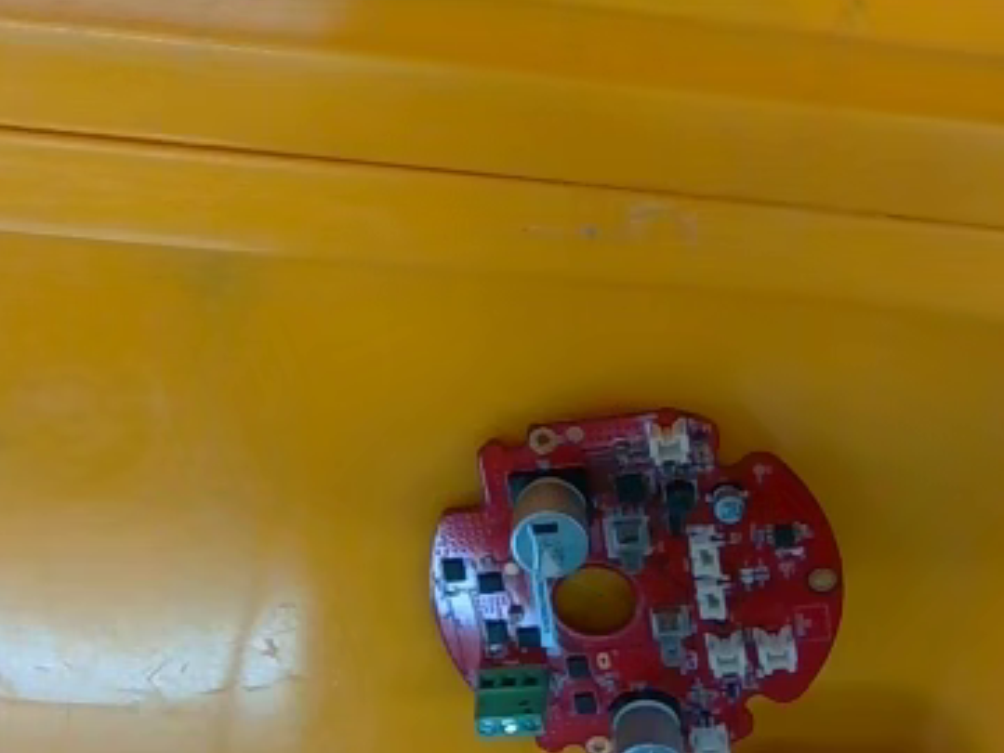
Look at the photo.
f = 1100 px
Prompt: How much jaw opening does the round red circuit boards require?
A) 0.093 meters B) 0.048 meters
Response: A

Prompt: what is distance of the round red circuit boards to the camera
A) 0.152 meters B) 0.094 meters C) 0.246 meters
Response: C

